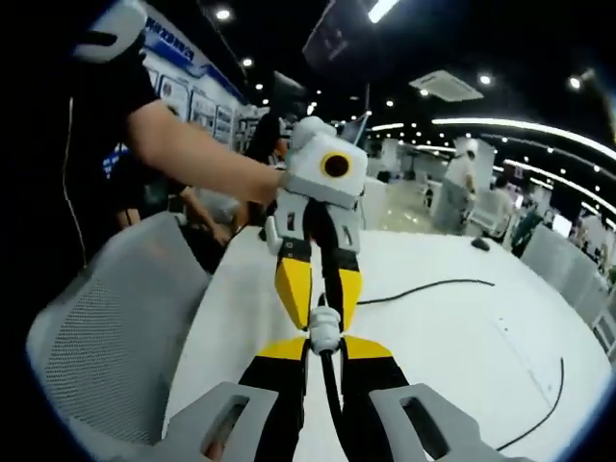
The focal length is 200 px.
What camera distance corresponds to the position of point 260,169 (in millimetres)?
287

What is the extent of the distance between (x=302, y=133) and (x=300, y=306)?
16.8 centimetres

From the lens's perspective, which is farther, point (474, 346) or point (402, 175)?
point (402, 175)

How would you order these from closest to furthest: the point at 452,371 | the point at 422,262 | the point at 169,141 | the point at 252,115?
the point at 452,371 → the point at 169,141 → the point at 422,262 → the point at 252,115

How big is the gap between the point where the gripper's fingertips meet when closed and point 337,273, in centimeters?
5.0

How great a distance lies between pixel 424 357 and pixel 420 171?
6125 mm

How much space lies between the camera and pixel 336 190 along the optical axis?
0.200 meters

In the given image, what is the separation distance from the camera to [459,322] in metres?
0.307

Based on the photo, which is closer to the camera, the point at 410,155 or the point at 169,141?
the point at 169,141

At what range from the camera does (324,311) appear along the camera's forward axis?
0.119 meters

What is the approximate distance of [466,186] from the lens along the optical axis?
2860 mm

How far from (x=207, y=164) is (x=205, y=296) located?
0.749ft

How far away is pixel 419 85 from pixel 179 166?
13.116 ft

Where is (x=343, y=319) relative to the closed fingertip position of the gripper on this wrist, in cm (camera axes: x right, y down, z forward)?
(1.5, -0.6, 0.8)

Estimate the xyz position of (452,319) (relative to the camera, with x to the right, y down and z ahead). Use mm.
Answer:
(274, 161, 319)

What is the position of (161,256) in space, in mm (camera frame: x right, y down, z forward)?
(-253, 29, 262)

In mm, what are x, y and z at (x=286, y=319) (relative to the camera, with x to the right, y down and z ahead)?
(-48, 129, 307)

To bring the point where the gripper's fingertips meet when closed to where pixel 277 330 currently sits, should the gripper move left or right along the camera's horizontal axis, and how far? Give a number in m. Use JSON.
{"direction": "left", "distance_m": 0.062}

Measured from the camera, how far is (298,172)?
18.6 cm

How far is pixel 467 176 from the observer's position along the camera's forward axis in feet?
9.228

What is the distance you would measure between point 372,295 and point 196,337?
1.058 ft

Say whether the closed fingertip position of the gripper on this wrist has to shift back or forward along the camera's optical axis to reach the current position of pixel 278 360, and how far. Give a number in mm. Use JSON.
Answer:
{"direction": "back", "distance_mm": 50}

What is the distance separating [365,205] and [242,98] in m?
3.295

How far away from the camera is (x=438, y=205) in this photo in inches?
137.61

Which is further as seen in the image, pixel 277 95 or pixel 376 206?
pixel 376 206

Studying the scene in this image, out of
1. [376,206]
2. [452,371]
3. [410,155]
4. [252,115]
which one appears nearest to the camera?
[452,371]

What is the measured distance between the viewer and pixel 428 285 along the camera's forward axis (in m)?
0.428
